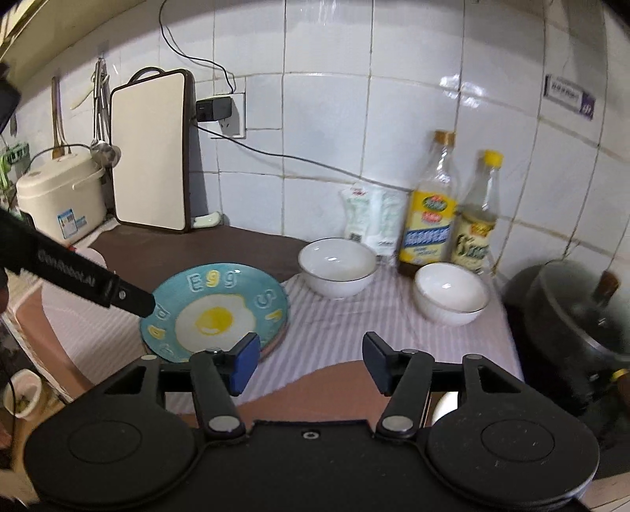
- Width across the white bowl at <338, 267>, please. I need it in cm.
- Maybe 11.6 centimeters.
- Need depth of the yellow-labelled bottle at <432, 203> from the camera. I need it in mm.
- 431 millimeters, roughly.
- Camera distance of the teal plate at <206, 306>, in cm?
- The teal plate at <206, 306> sits about 40.2 centimeters away.
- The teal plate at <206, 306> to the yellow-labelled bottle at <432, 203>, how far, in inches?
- Around 14.9 inches.
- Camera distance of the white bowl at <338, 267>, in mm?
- It's 491 millimeters away.
